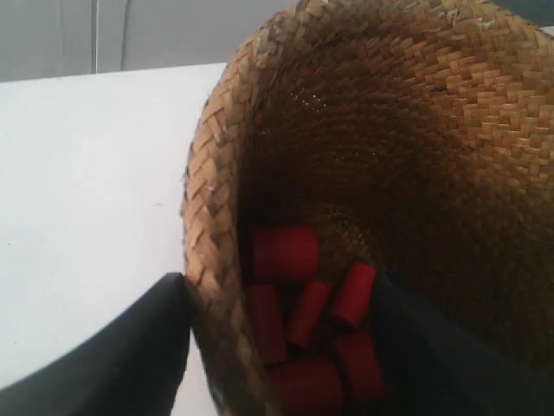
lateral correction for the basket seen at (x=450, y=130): 11.3cm to the right
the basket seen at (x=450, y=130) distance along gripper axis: 17.7cm
